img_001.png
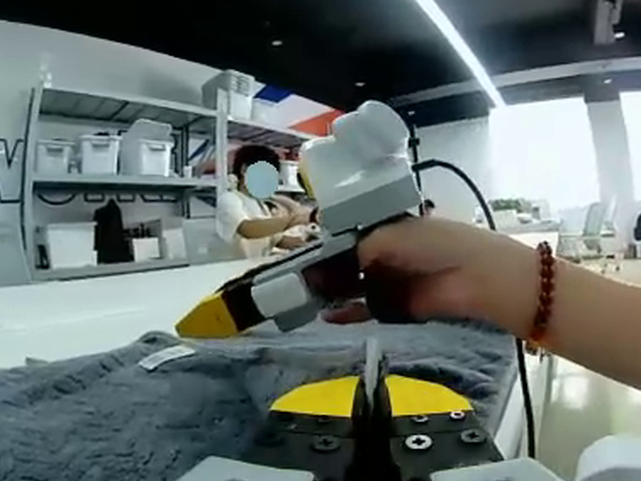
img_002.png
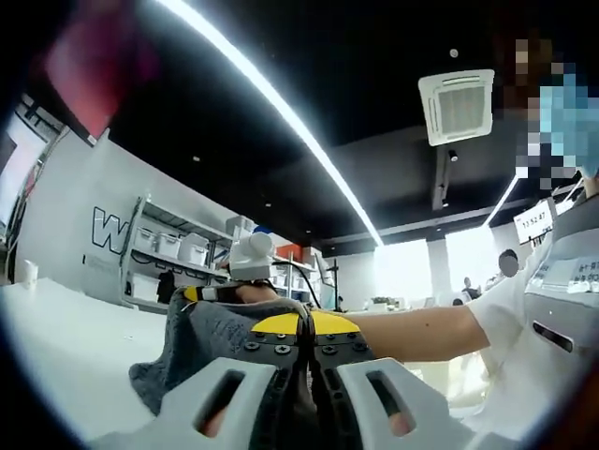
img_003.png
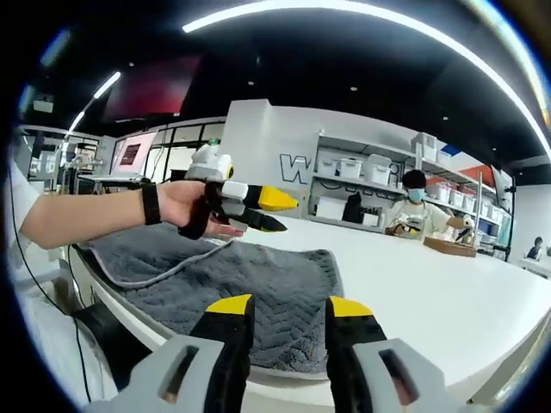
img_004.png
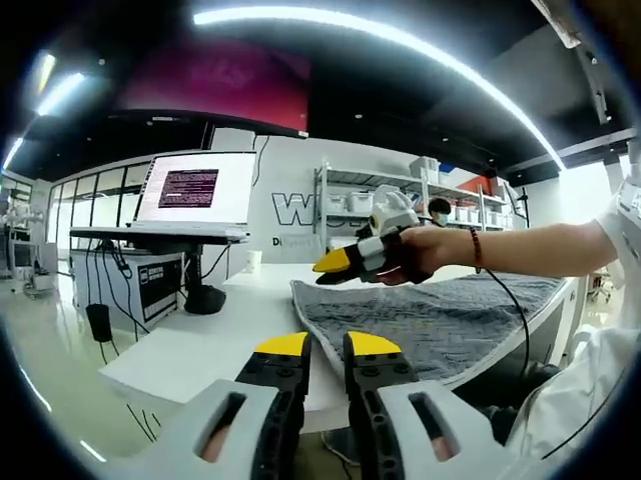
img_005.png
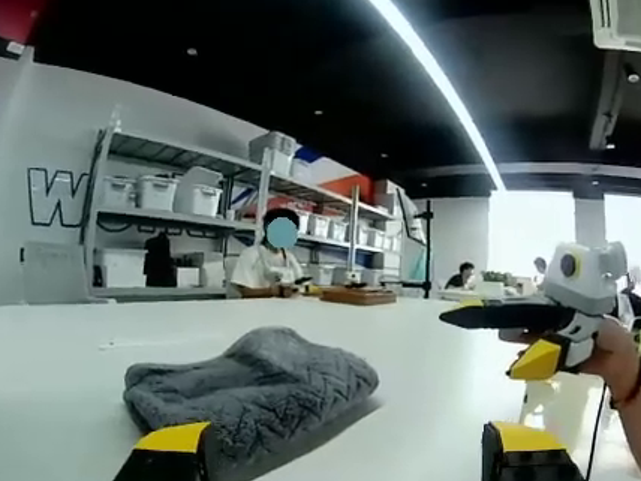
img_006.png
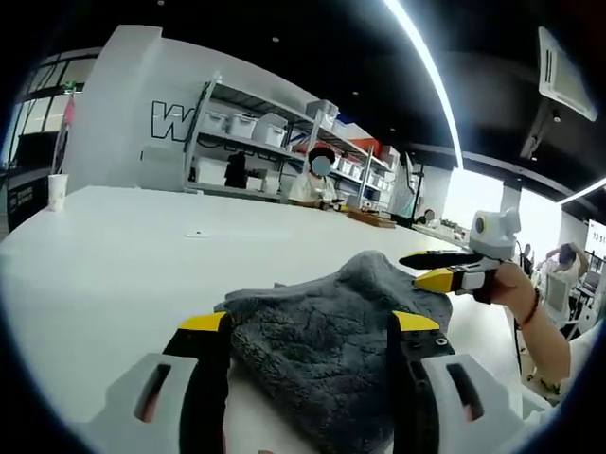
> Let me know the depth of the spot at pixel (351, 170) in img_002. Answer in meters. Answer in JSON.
{"estimate_m": 3.25}
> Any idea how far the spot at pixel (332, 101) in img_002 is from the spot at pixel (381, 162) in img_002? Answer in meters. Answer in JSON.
{"estimate_m": 1.39}
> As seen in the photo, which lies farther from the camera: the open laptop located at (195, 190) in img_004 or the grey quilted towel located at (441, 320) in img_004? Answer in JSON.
{"estimate": "open laptop"}
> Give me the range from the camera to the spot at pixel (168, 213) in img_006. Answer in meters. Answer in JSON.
{"estimate_m": 0.45}
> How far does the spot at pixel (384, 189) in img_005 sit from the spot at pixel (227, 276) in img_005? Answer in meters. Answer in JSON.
{"estimate_m": 3.50}
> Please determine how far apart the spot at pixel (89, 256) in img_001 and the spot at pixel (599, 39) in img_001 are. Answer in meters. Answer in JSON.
{"estimate_m": 5.69}
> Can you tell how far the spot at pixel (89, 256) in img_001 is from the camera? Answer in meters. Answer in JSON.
{"estimate_m": 2.05}
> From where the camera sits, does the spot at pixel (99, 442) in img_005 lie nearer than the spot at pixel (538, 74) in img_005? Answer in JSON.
{"estimate": true}
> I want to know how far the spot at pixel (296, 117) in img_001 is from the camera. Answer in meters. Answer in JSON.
{"estimate_m": 4.30}
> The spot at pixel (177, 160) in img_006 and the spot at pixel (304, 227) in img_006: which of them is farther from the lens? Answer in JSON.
{"estimate": "spot at pixel (177, 160) in img_006"}
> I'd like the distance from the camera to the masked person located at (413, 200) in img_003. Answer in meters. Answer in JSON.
{"estimate_m": 1.24}
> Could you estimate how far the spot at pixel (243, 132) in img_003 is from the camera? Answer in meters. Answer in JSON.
{"estimate_m": 2.79}
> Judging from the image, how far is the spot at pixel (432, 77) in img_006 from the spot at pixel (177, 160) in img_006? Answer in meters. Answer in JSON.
{"estimate_m": 2.83}
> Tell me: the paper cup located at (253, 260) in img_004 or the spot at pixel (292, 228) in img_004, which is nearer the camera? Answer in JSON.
{"estimate": "paper cup located at (253, 260) in img_004"}
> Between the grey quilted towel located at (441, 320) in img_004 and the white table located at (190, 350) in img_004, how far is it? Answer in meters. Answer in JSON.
{"estimate_m": 0.28}
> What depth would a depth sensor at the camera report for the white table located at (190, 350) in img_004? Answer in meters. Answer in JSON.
{"estimate_m": 0.15}
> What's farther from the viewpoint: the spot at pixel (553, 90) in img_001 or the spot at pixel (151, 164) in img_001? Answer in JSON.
{"estimate": "spot at pixel (553, 90) in img_001"}
